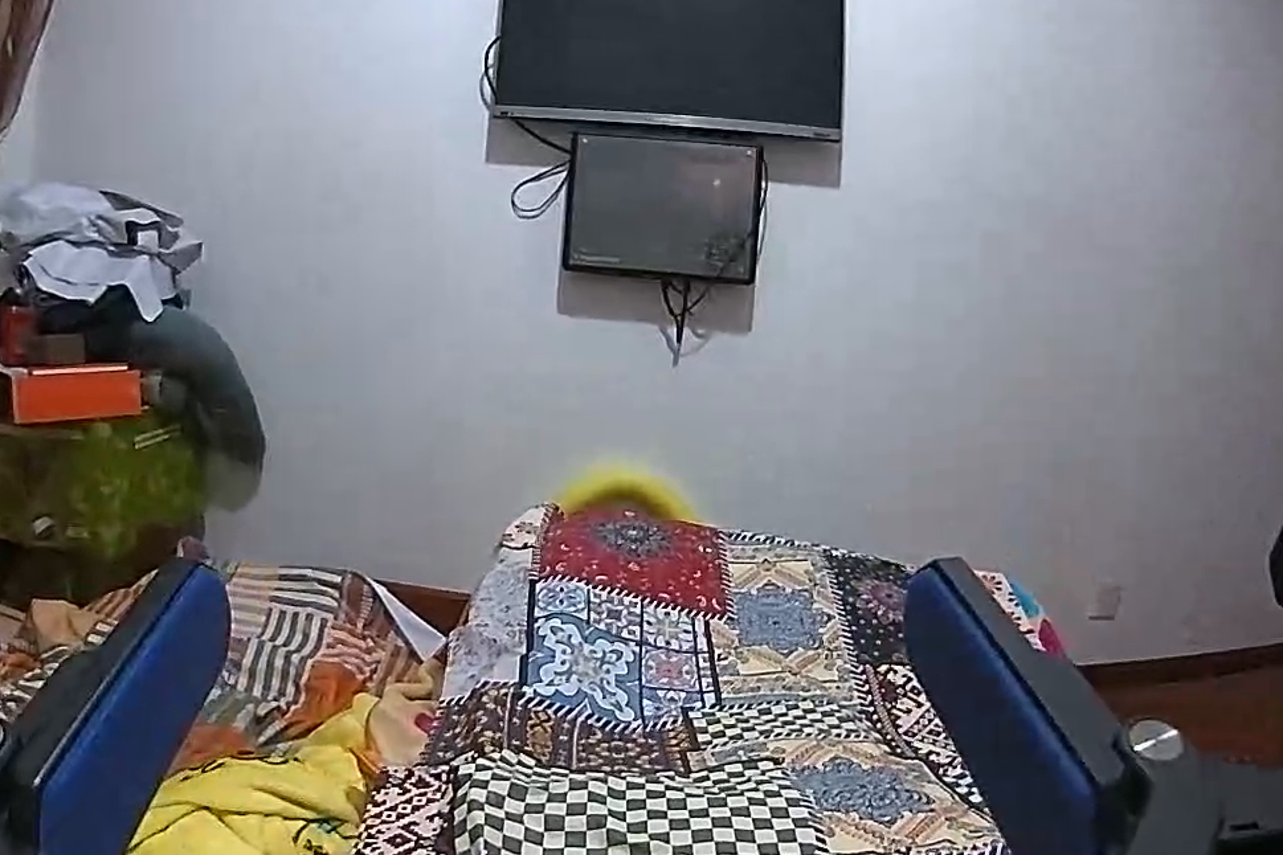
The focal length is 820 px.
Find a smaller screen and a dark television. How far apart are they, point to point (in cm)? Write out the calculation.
Smaller screen: at (665, 205), depth ~ 163.2 cm
Dark television: at (671, 33), depth ~ 161.0 cm
Gap across the image ~ 36.7 cm
Depth gap = 163.2 - 161.0 = 2.2 cm
Total distance = sqrt(gap across the image**2 + depth gap**2) = sqrt(36.7**2 + 2.2**2) = 36.8 cm
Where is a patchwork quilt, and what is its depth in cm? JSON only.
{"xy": [698, 741], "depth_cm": 69.6}
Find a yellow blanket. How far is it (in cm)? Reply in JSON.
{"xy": [248, 821], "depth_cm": 51.5}
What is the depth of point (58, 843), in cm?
6.3
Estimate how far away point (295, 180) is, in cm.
179.1
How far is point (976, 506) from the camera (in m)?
1.671
